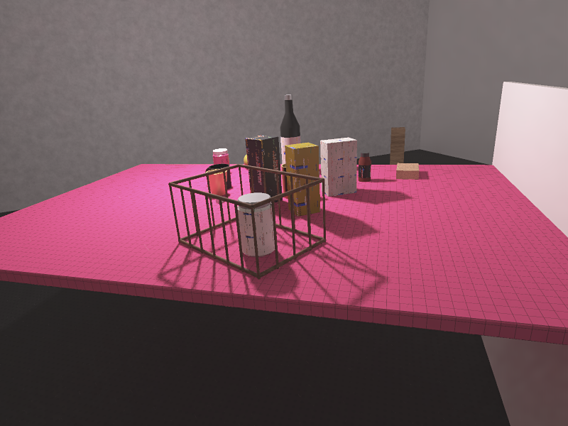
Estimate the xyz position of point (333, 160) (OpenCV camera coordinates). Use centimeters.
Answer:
(15.2, -16.3, 114.7)

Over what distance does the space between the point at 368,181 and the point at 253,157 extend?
17.43 inches

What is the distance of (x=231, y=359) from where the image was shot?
57.70 inches

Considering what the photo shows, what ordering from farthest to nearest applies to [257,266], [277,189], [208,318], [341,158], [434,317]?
[208,318], [341,158], [277,189], [257,266], [434,317]

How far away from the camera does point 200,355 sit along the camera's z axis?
149.9cm

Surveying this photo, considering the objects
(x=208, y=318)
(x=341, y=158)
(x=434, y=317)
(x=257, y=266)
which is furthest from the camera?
(x=208, y=318)

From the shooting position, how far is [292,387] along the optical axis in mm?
1317

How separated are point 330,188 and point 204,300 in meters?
0.607

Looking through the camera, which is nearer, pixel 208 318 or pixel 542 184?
pixel 542 184

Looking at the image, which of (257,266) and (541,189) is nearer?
(257,266)

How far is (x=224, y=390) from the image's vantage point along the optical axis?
52.00 inches

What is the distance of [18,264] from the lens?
855mm

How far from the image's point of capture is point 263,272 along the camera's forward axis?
732mm

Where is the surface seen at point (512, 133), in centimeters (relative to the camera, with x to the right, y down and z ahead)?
(74.4, -25.9, 120.9)

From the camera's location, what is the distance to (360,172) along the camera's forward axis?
1.311m

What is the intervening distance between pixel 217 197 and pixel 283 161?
2.431 ft

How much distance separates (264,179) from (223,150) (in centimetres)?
60.7

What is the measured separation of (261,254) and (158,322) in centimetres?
113.5

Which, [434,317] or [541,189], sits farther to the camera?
[541,189]

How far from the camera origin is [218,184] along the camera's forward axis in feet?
4.086

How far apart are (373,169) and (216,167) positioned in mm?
612

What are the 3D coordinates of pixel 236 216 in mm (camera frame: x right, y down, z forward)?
(-91, 7, 715)

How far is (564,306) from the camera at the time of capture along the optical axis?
1.936 ft
